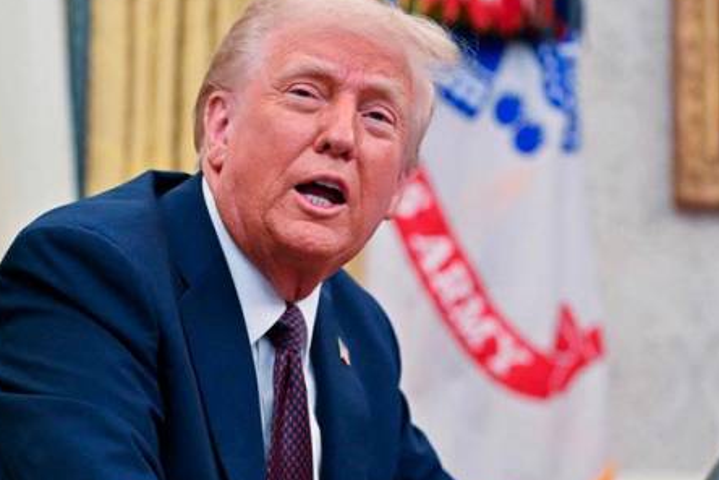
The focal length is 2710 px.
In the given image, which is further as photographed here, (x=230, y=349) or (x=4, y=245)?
(x=4, y=245)

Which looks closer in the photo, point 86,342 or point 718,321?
point 86,342

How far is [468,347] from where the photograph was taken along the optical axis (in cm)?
714

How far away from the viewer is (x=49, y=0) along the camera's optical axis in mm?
6322

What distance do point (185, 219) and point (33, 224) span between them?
0.33 m

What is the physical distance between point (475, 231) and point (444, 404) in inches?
18.4

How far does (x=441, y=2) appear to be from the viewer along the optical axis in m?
6.76

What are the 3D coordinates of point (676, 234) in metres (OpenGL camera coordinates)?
(0.93, 0.02, -8.01)

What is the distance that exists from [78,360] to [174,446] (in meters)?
0.24

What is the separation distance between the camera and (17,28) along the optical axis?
6.27 m

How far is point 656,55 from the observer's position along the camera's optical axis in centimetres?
806

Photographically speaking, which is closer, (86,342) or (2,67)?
(86,342)

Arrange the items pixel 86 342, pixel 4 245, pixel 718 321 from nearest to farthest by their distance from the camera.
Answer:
pixel 86 342
pixel 4 245
pixel 718 321

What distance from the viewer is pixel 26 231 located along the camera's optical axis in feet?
11.8

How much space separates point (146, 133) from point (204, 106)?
252cm

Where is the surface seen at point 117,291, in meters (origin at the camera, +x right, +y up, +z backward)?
(-0.32, -0.07, -3.53)

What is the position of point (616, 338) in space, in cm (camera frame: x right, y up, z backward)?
(76, -29, -801)

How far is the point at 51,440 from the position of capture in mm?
3191

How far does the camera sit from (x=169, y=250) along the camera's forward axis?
3.81 metres

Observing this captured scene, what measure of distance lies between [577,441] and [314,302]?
336cm

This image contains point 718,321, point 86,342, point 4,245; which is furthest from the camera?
point 718,321

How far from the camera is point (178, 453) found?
3514 mm

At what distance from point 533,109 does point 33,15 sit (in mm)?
1493
